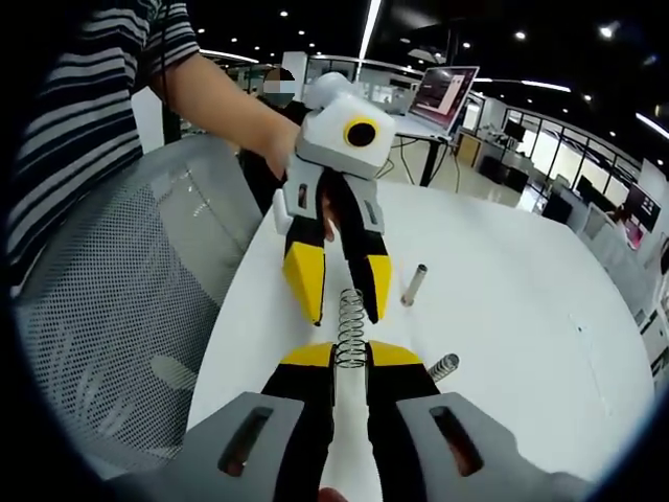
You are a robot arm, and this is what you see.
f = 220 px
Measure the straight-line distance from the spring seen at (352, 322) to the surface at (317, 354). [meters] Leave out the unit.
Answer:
0.038
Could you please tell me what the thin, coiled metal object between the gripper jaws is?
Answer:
It is a metal spring.
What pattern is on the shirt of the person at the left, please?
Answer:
Dark and white horizontal stripes
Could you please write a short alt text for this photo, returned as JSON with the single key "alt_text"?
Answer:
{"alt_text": "Two grippers with yellow-and-black jaws meet around a metal coil above a white table in an office."}
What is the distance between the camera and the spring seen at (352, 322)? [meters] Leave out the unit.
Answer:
0.130
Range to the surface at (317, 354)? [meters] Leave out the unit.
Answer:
0.096
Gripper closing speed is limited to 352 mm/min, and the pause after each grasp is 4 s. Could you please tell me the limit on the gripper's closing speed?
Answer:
The gripper's closing speed is limited to 352 mm/min.
